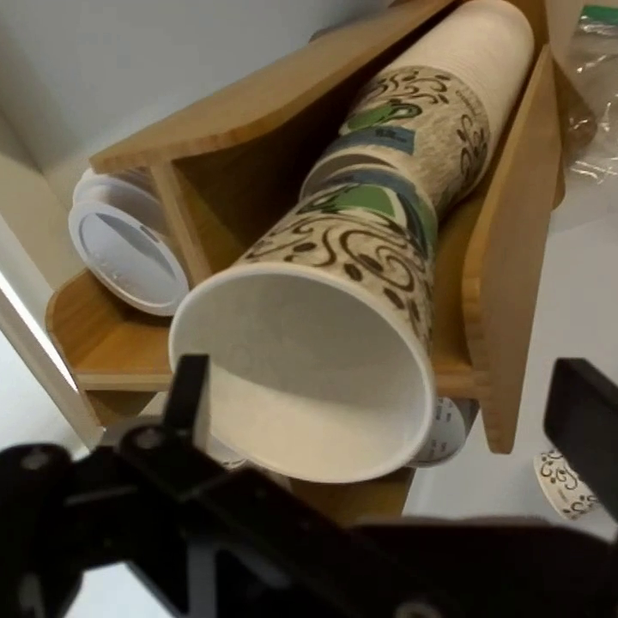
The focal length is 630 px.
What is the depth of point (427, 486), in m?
0.90
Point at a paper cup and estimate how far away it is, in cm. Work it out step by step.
Pixel: (305, 320)
Edge pixels: (169, 341), (428, 330)
Apparent size = √((428 - 169)² + (341 - 330)²) = 259 px
True size ≈ 8.3 cm
Depth = focal length · true size / apparent size = 630 · 8.3 / 259 = 20.2 cm
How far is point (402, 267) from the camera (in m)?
0.20
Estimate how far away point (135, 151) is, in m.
0.25
